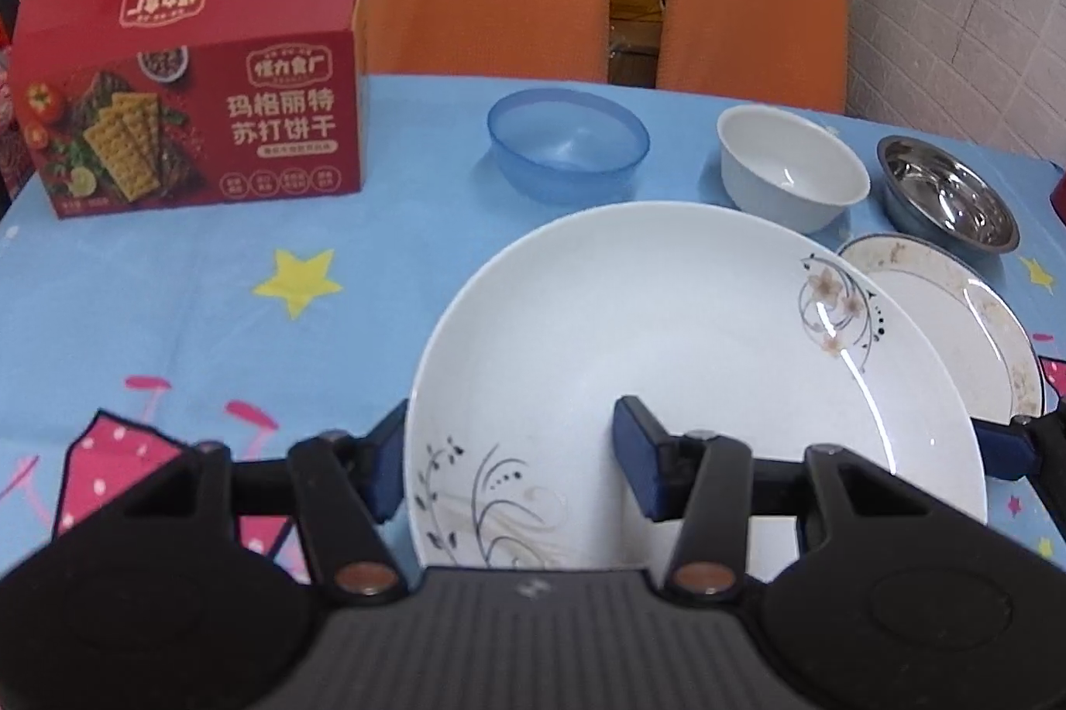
The steel bowl seen at (x=937, y=200), as compared with the red cracker box seen at (x=187, y=77), is found further to the right in the image.
the small blue bowl seen at (x=570, y=147) is the destination; in depth from the camera, the white plate seen at (x=716, y=315) goes farther
from the camera's view, the steel bowl seen at (x=937, y=200) is, relative to the white plate seen at (x=716, y=315), on the right.
Which way the small blue bowl seen at (x=570, y=147) moves to reach the red cracker box seen at (x=187, y=77), left or right in the image: left.
Along the image's vertical axis, the white plate seen at (x=716, y=315) is displaced from the red cracker box seen at (x=187, y=77) in this direction: down.
